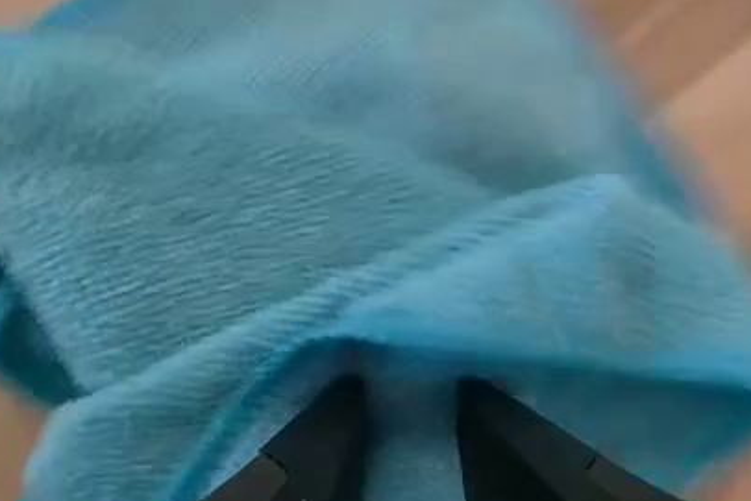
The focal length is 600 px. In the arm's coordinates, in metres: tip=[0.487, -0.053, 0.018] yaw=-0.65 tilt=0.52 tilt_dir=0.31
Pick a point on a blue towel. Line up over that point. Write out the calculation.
Blue towel: pixel (378, 283)
Spot straight below the gripper: (419, 409)
Offset right in the image ~ -0.011 m
Offset up in the image ~ 0.022 m
Image right, in the arm's axes = (cos(yaw), sin(yaw)) = (cos(-0.65), sin(-0.65)) = (0.796, -0.605)
Image up, in the arm's axes = (-sin(yaw), cos(yaw)) = (0.605, 0.796)
Move = offset right * image right + offset up * image up = -0.011 * (0.796, -0.605) + 0.022 * (0.605, 0.796) = (0.005, 0.024) m
Target = tip + move = (0.487, -0.053) + (0.005, 0.024) = (0.492, -0.029) m
Length of the move = sqrt(0.005**2 + 0.024**2) = 0.025 m
Lined up already (within 0.02 m)? 0.025 >= 0.02, so no
